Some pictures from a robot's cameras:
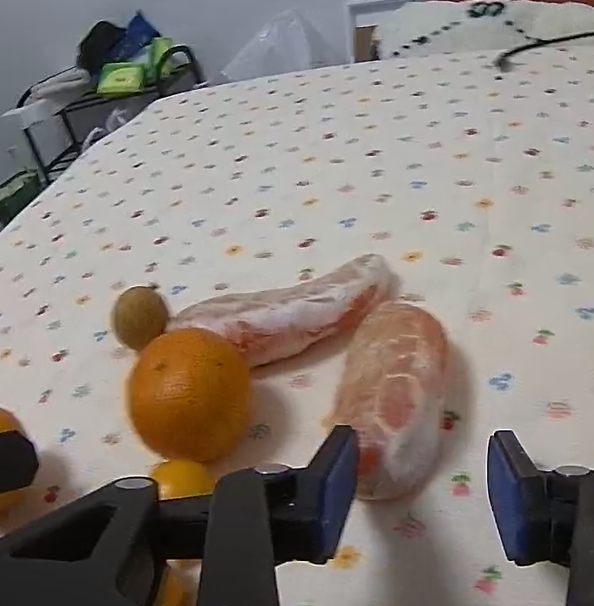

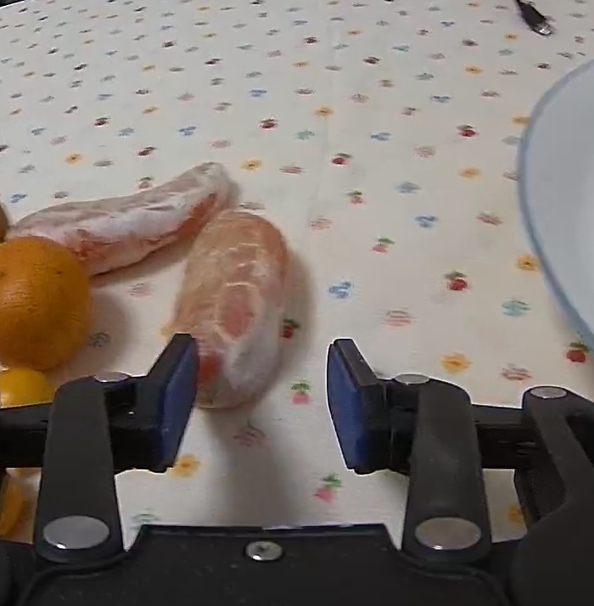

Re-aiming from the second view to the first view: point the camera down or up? up
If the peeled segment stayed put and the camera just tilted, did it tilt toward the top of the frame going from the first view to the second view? no
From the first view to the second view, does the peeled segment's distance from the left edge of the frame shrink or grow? shrink
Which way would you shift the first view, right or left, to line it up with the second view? left
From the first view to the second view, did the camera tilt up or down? down
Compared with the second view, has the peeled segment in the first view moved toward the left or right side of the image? right
